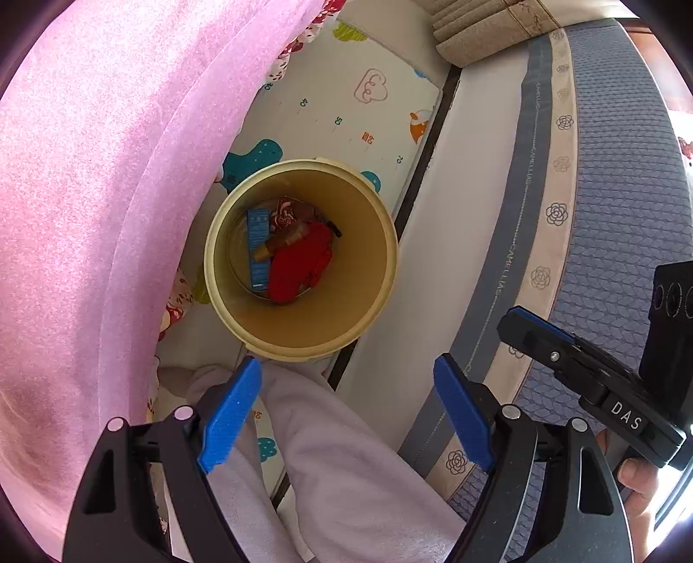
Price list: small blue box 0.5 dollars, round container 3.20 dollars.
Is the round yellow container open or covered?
The round yellow container is open at the top.

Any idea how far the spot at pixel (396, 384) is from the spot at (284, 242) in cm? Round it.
Around 38 cm.

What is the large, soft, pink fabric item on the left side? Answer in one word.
Blanket

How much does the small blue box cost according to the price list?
The small blue box costs 0.5 dollars.

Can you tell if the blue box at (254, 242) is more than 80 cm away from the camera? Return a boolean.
False

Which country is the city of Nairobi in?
Nairobi is in Kenya.

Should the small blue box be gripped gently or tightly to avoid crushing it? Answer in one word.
Gently

